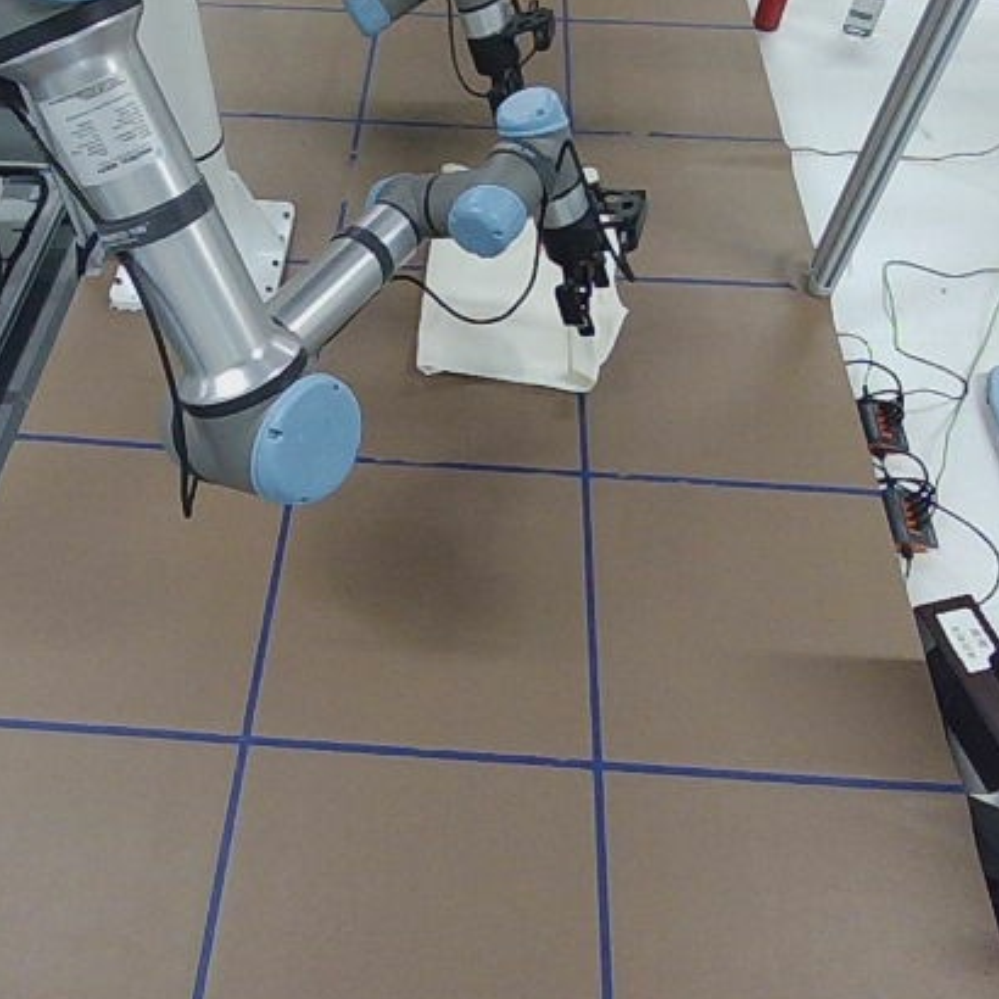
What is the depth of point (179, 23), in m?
1.119
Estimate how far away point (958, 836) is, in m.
0.964
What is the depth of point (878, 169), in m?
1.241
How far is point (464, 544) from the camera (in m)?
1.175
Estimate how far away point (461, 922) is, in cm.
91.2
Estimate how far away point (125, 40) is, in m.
0.614
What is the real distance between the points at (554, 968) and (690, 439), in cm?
71.1
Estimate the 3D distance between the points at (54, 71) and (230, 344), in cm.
22.5
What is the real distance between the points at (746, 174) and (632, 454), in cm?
70.5
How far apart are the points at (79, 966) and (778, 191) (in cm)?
157.4
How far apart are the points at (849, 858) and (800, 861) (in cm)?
5.3
